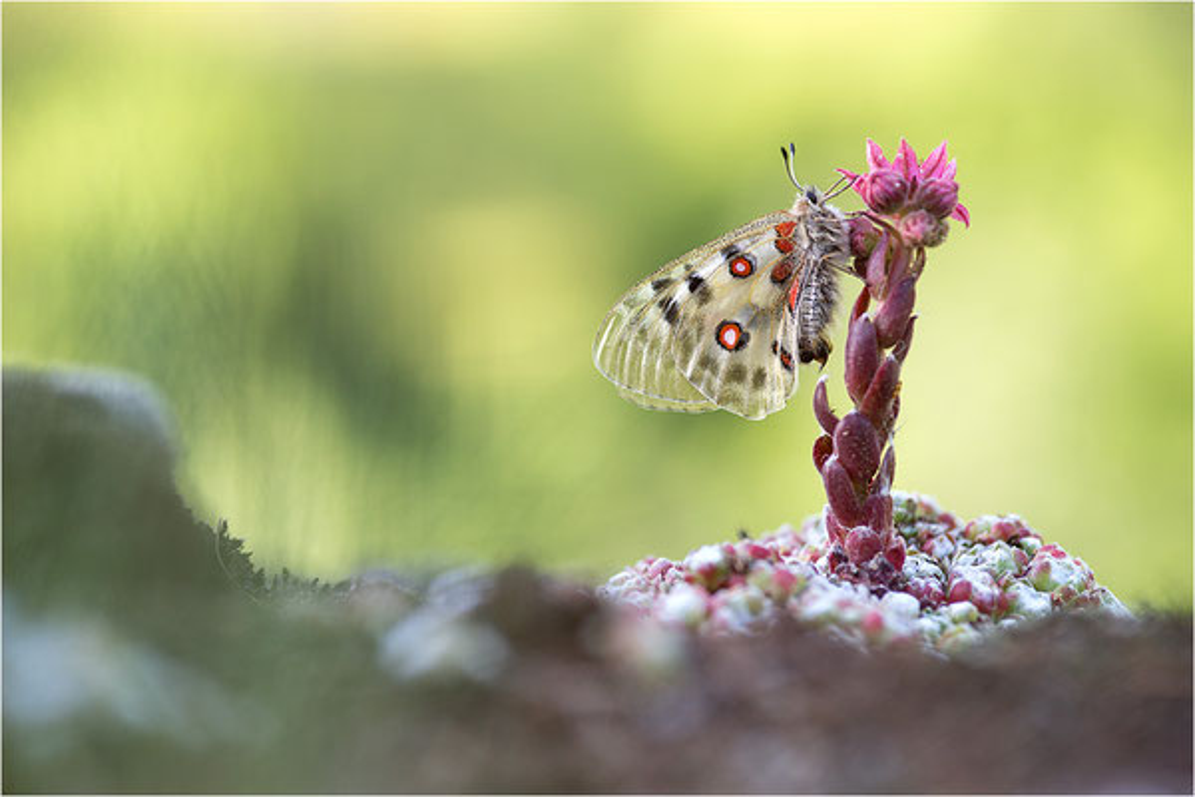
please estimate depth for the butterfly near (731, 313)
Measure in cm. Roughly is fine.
~27 cm.
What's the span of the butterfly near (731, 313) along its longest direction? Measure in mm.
~43 mm.
